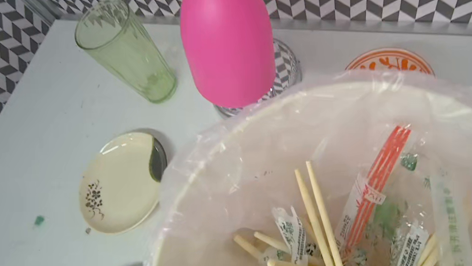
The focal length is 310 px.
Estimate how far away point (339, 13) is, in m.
0.485
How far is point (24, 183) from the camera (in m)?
0.530
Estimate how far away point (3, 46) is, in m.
0.647
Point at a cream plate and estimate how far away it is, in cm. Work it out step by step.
Pixel: (120, 178)
Endpoints: (110, 233), (132, 132)
Apparent size = sqrt((132 - 110)^2 + (233 - 132)^2) = 103 px
True size: about 15.3 cm
Distance = focal length * true size / apparent size = 310 * 15.3 / 103 = 46.0 cm
